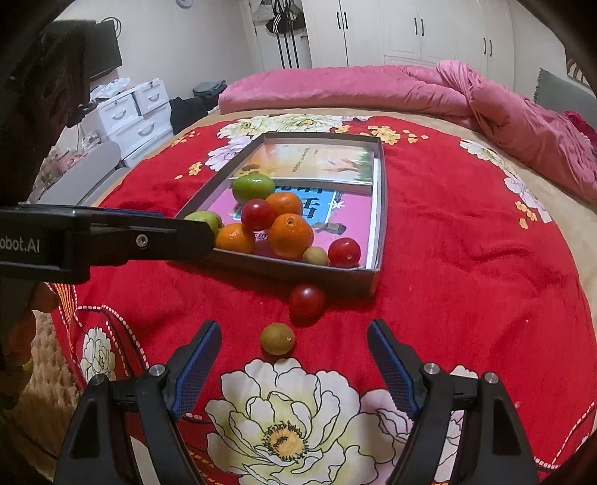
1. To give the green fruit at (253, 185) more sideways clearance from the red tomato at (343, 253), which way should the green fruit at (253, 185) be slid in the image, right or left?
Left
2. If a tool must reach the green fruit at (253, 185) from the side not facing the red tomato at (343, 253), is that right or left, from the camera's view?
Left
